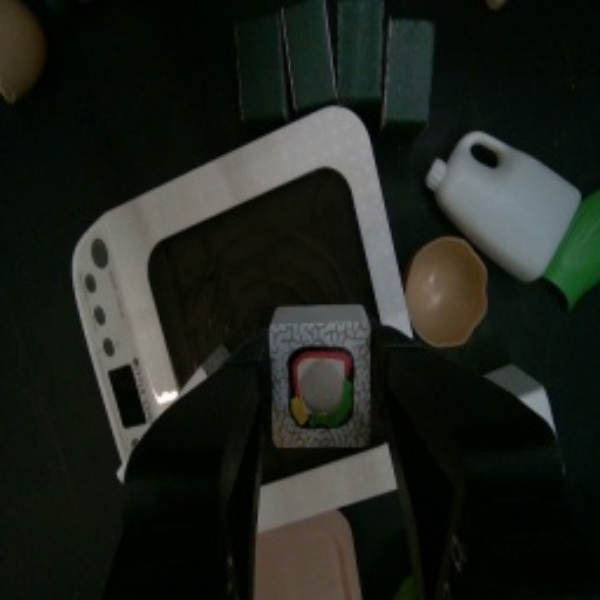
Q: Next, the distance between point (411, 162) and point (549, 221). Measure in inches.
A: 2.7
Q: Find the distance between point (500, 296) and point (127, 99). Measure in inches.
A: 8.8
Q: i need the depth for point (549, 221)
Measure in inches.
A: 6.9
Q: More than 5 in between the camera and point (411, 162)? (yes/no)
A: yes
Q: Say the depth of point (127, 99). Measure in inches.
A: 8.2
